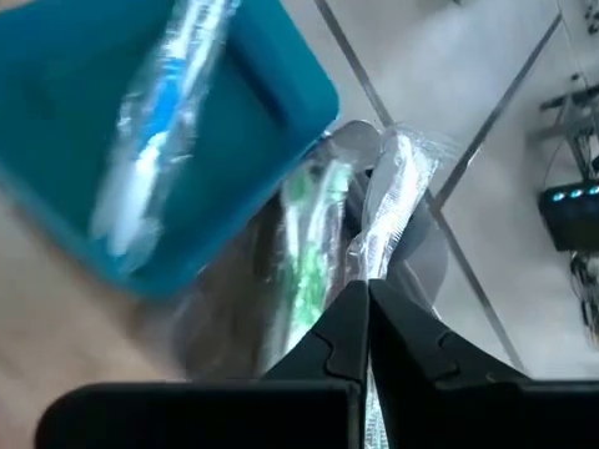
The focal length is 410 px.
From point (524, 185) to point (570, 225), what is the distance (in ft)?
1.640

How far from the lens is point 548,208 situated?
9.348 ft

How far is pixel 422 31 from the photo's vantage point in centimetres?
212.4

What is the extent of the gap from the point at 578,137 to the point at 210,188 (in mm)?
3441

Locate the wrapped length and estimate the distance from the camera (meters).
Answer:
[394, 175], 0.139 meters

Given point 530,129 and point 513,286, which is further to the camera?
point 530,129

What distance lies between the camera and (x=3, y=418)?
0.639 feet

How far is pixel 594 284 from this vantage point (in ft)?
10.321

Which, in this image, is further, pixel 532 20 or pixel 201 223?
pixel 532 20

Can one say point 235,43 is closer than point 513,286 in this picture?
Yes

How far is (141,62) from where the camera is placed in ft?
0.858

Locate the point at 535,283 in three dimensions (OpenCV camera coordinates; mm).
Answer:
(1631, 409, 2647)

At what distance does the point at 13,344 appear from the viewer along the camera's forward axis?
20.1 cm

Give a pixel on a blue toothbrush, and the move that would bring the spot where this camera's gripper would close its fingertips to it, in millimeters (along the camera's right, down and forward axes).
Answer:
(157, 131), offset (-93, -67, 109)

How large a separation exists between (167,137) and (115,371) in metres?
0.129

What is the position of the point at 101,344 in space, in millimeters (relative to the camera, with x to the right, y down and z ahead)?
(-105, 65, 224)

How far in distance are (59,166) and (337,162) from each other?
160 mm

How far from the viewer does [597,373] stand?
10.353 feet

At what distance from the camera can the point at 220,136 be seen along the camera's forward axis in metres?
0.289
